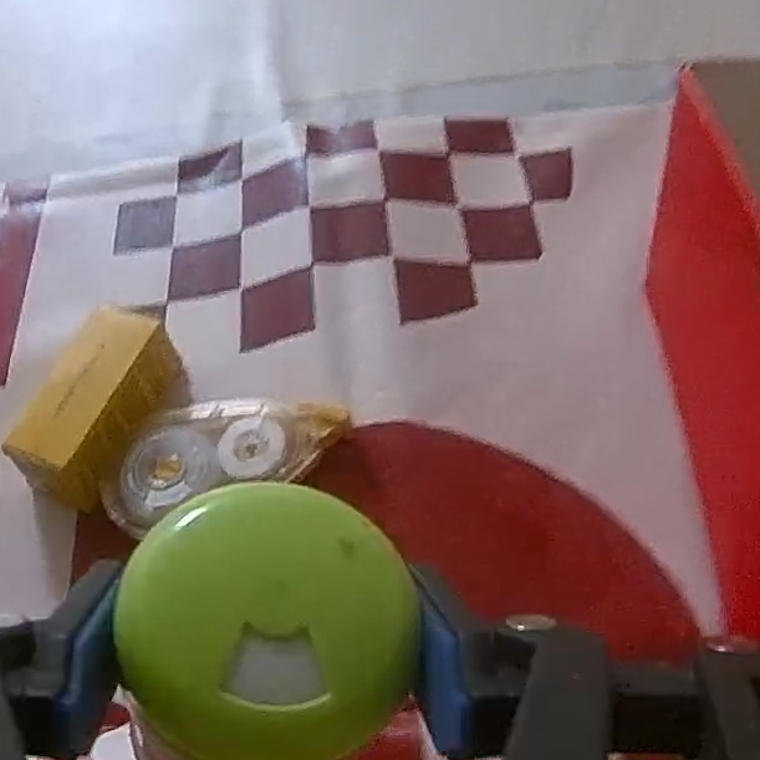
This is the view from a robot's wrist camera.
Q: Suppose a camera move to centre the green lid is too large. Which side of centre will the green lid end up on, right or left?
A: right
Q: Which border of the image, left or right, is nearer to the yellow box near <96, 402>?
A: left
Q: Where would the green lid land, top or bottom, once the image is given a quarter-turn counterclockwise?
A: bottom
